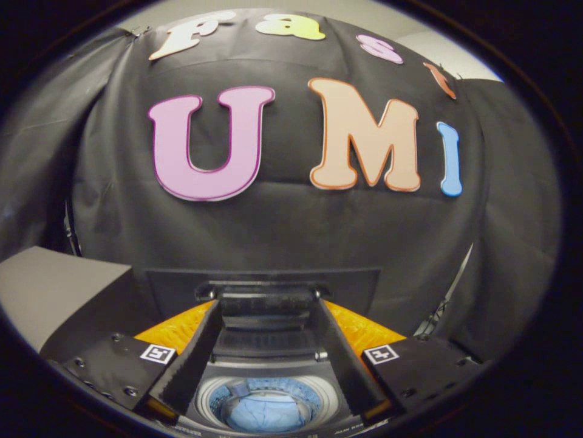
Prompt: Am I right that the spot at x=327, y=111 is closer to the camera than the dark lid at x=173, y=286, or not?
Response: no

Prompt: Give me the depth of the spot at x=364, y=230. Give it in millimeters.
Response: about 473 mm

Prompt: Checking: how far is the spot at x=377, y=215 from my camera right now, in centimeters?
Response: about 46.7 cm

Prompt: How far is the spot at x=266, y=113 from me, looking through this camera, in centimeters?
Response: about 37.2 cm

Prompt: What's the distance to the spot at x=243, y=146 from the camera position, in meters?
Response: about 0.384 m

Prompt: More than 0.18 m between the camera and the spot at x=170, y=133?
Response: yes

